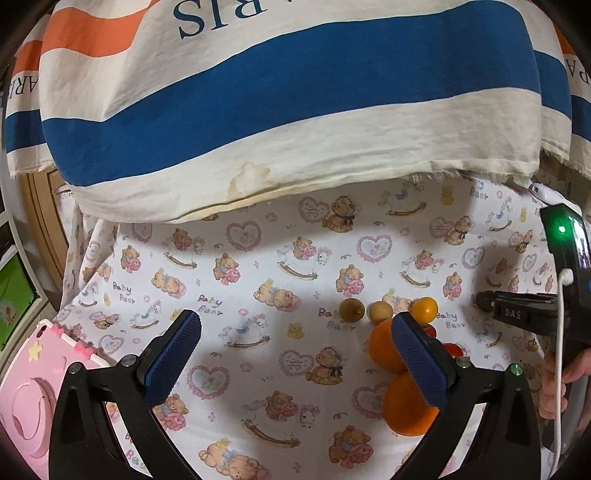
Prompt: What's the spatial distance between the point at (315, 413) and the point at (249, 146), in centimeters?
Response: roughly 18.5cm

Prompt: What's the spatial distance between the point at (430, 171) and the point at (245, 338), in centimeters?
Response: roughly 19.4cm

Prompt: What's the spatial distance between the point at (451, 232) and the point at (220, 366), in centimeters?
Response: roughly 25.3cm

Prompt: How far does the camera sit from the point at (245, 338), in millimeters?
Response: roughly 189mm

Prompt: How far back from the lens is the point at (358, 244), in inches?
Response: roughly 8.5in

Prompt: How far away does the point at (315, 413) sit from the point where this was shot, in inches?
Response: roughly 5.1in

